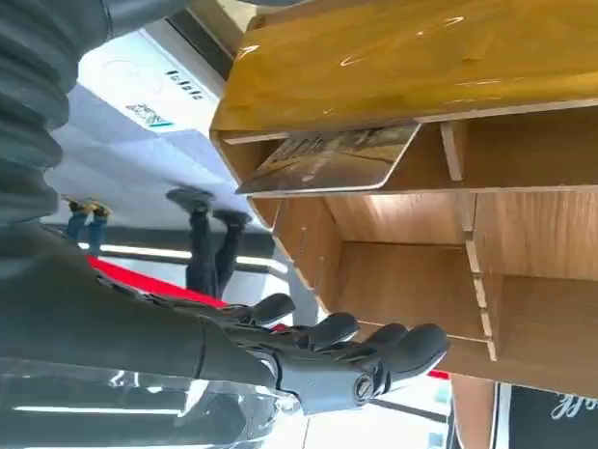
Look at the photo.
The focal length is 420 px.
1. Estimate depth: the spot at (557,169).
0.133 meters
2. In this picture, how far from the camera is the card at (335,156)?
0.141 meters
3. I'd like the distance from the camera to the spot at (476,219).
0.172 meters
